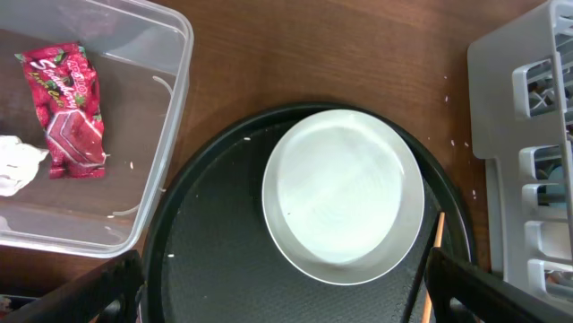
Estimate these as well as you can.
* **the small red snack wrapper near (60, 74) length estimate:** 12.9 cm.
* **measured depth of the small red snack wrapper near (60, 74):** 27.5 cm.
